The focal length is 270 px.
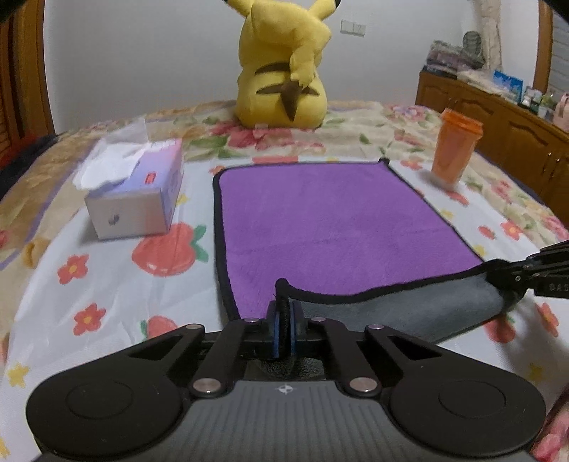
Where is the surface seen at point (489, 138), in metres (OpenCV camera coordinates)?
(1.132, -0.614, 1.076)

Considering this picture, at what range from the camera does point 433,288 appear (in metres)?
0.203

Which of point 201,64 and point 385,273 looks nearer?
point 385,273

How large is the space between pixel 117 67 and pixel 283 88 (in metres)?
1.305

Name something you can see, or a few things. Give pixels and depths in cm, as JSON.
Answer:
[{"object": "wooden cabinet", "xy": [497, 135], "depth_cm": 100.9}, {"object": "grey underside", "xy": [408, 313], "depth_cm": 17.9}, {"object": "yellow plush toy", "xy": [284, 75], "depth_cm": 51.5}, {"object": "orange lidded cup", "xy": [453, 151], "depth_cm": 35.9}, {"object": "tissue box", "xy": [138, 192], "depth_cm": 22.2}, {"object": "purple towel", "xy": [330, 220], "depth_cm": 28.8}]

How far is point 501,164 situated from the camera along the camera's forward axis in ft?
3.420

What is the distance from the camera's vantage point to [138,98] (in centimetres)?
120.4

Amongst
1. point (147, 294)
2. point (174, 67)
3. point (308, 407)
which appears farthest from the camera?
point (174, 67)

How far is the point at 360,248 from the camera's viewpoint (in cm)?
25.7

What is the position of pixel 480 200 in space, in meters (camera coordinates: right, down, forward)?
(0.359, -0.086, 0.392)

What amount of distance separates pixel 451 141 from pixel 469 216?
5.02 inches

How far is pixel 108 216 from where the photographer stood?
0.745 feet

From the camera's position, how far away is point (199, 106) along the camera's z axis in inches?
29.84

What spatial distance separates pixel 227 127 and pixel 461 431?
2.260ft

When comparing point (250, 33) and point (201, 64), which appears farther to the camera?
point (201, 64)

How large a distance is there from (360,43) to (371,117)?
103.0 centimetres

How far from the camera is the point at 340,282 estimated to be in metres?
0.221

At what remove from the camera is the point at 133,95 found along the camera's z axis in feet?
3.871
